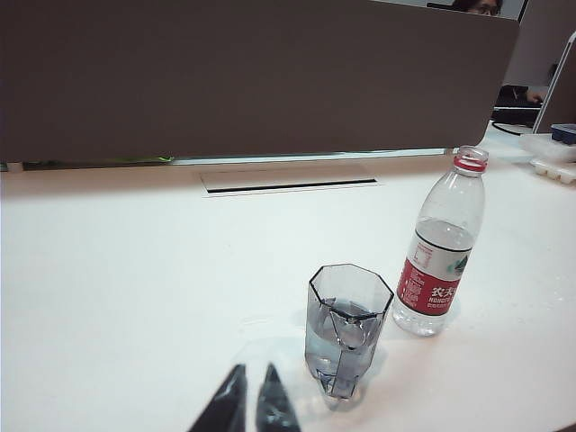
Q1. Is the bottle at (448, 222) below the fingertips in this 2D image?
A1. no

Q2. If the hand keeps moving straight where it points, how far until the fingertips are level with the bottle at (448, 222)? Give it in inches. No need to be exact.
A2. 12 in

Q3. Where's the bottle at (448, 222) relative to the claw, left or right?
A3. right

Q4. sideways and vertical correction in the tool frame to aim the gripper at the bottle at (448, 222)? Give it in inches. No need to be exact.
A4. right: 6 in, then down: 5 in

